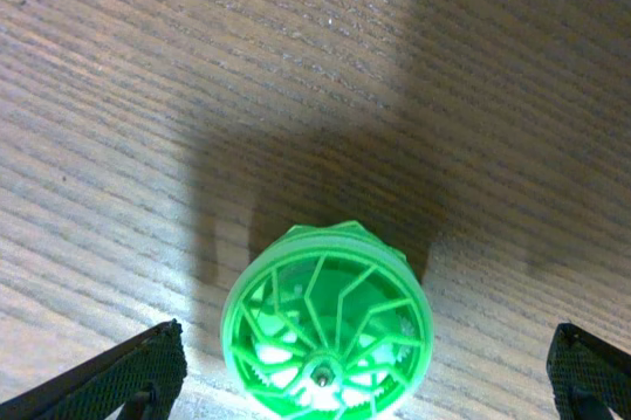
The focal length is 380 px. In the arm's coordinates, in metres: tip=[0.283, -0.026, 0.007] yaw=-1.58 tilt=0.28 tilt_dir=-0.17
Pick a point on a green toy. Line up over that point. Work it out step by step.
Green toy: at (327, 337)
Where the gripper would land: (357, 344)
Error right in the picture ≈ -0.007 m
Error up in the picture ≈ 0.005 m
Picture right, in the arm's axes = (cos(yaw), sin(yaw)) = (cos(-1.58), sin(-1.58)) = (-0.009, -1.000)
Picture up, in the arm's axes = (-sin(yaw), cos(yaw)) = (1.000, -0.009)
Move = error right · picture right + error up · picture up = -0.007 · (-0.009, -1.000) + 0.005 · (1.000, -0.009) = (0.005, 0.007) m
New position = tip + move = (0.283, -0.026) + (0.005, 0.007) = (0.288, -0.019) m
Distance to move = √(0.005² + 0.007²) = 0.009 m
Already lined up (within 0.02 m)? 0.009 < 0.02, so yes
